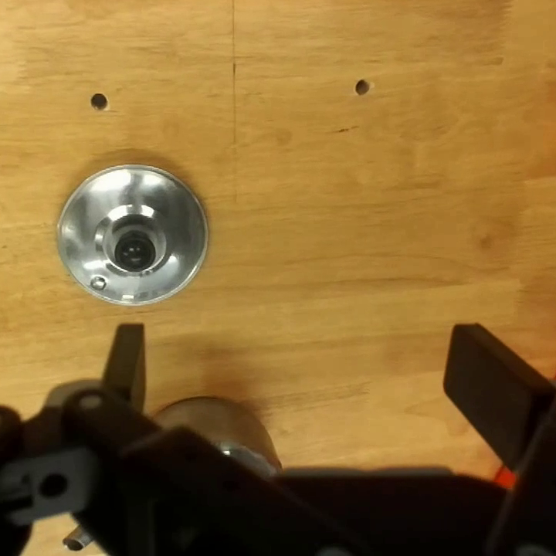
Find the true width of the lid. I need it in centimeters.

9.4 centimeters

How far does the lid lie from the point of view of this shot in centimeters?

34.9 centimeters

